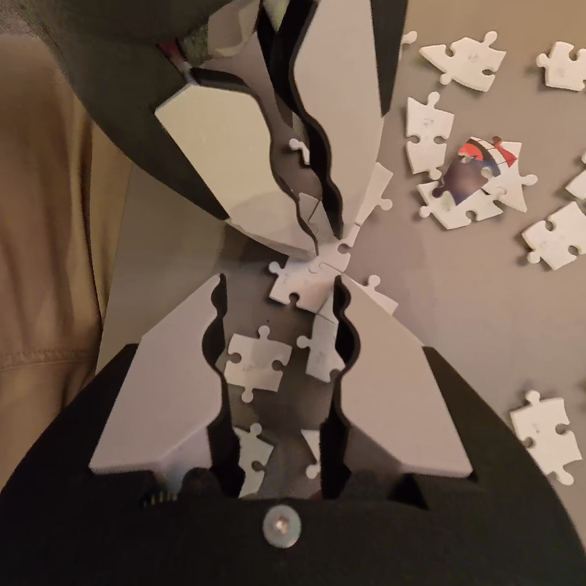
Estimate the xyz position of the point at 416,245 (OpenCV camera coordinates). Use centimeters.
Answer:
(6.2, -2.3, 16.5)

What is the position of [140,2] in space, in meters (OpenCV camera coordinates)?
(-0.033, -0.062, 0.070)

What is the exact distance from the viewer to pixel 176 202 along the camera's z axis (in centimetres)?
17.1

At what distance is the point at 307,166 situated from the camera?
0.566 ft

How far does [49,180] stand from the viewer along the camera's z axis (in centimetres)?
18.6

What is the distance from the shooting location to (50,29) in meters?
0.07

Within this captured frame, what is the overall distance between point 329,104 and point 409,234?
0.08 metres

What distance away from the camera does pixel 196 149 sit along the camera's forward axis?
9.6 cm

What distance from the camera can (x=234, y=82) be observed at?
9.3 centimetres

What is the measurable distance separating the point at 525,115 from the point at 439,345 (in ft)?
0.42

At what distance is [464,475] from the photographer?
0.199 ft

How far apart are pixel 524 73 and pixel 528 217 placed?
0.08 meters

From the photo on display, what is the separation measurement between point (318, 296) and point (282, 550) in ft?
0.40

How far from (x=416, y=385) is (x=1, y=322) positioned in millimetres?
211

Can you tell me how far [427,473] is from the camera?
6.1cm

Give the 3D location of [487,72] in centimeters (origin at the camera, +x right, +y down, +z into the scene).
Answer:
(10.2, -11.6, 17.8)

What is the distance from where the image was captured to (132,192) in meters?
0.17
